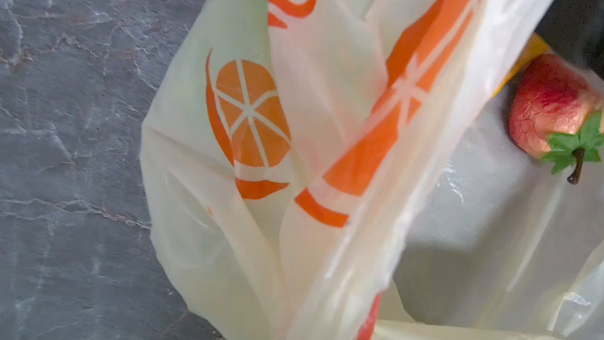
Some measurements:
Query: The red strawberry-like fruit width?
A: 25.4 cm
B: 12.6 cm
C: 6.3 cm
Result: C: 6.3 cm
